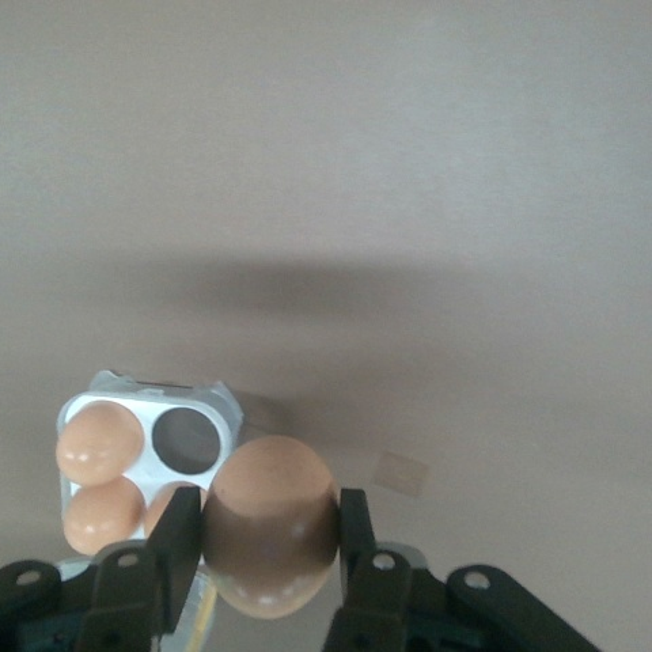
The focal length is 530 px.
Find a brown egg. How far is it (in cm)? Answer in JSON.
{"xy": [269, 533], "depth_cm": 13.6}
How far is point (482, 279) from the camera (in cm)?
28.4
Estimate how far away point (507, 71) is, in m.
0.263
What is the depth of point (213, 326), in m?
0.309
